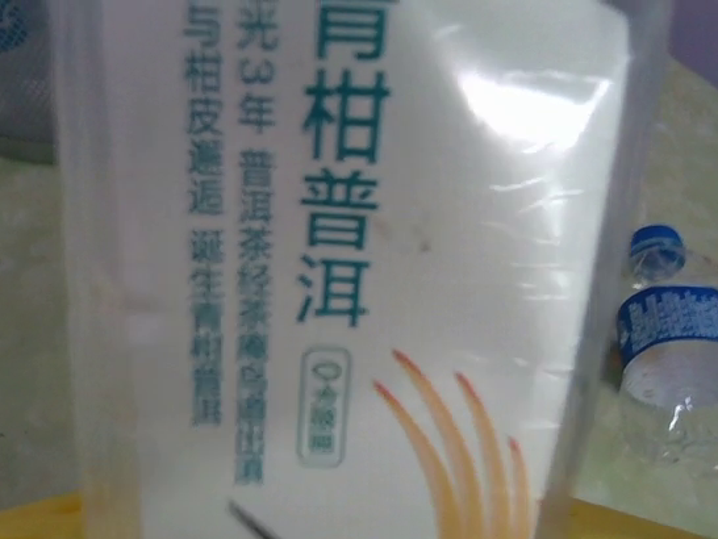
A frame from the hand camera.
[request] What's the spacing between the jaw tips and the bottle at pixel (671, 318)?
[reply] 0.253 m
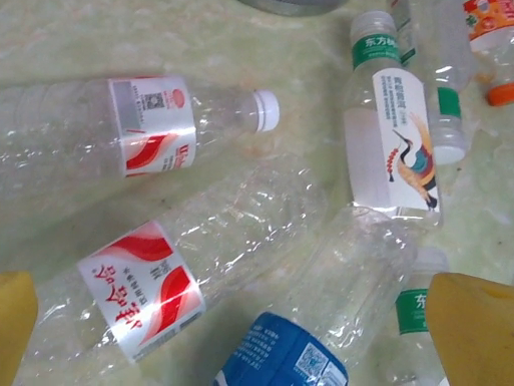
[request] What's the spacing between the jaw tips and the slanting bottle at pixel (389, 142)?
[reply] 0.228 m
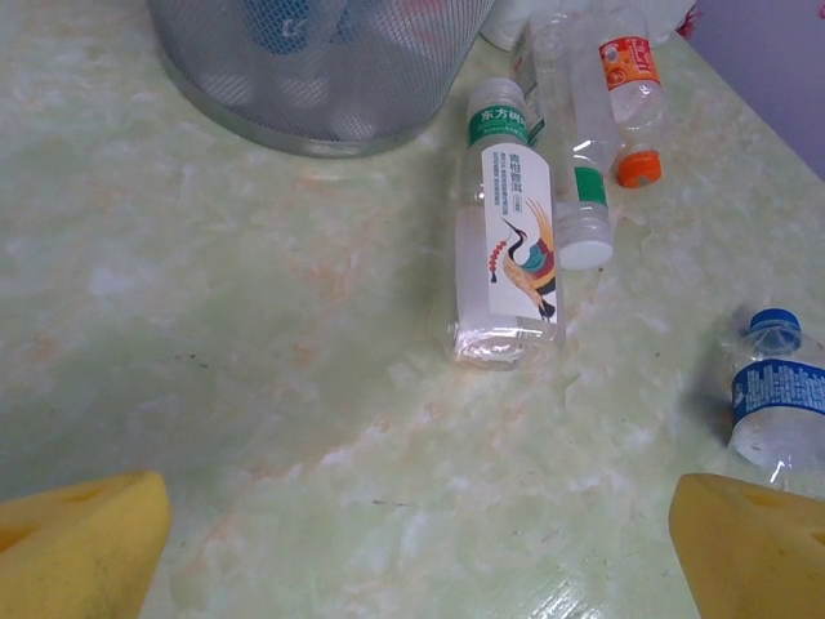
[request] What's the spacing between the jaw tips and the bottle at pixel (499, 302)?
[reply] 0.171 m
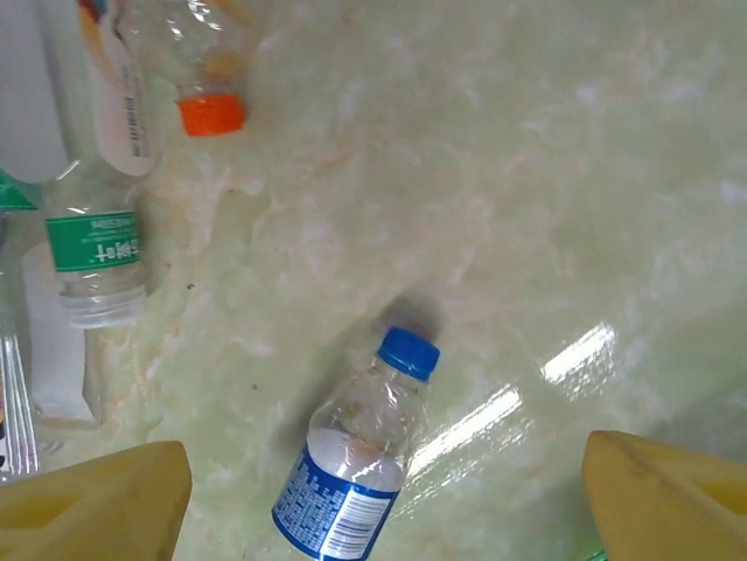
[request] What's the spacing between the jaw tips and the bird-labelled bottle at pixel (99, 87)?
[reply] 0.224 m
